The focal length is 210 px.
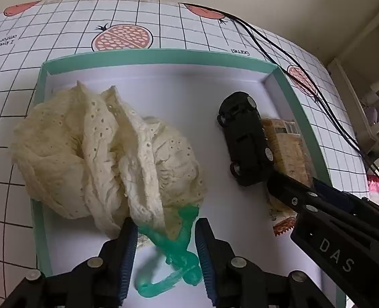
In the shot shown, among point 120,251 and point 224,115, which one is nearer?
point 120,251

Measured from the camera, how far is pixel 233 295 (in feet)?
0.202

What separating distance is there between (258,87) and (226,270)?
17.6 cm

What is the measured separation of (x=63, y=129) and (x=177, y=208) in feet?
0.240

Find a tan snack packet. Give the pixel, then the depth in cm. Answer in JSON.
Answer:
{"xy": [287, 145], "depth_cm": 14.3}

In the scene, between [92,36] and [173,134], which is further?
[92,36]

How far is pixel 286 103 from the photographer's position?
0.183m

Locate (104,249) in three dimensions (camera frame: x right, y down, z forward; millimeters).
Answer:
(-37, 41, 78)

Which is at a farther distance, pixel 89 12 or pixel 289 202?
pixel 89 12

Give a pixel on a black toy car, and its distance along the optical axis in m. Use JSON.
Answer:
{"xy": [247, 141], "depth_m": 0.136}

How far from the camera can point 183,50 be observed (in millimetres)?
150

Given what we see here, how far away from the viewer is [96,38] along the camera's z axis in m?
0.163

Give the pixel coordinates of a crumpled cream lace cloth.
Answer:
(98, 155)

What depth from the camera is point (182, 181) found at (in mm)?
111

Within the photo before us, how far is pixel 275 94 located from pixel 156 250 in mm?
176

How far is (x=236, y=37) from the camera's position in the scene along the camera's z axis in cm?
22.9

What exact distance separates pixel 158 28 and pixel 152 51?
0.078m

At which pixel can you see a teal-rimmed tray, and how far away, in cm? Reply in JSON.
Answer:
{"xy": [165, 57], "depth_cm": 15.0}

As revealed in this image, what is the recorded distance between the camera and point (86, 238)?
3.98 inches

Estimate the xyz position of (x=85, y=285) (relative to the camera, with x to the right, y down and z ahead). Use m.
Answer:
(-0.035, 0.045, 0.055)

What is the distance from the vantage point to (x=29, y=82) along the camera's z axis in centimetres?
12.6
